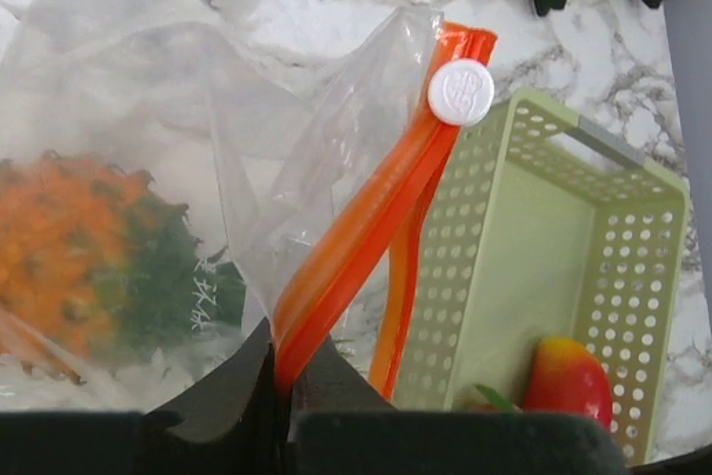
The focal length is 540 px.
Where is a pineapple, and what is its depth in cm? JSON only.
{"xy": [66, 256], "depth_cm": 28.5}
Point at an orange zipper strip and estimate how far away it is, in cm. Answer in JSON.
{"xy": [382, 218], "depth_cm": 9.7}
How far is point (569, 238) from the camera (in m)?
0.49
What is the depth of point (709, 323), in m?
0.61
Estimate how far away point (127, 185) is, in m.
0.30
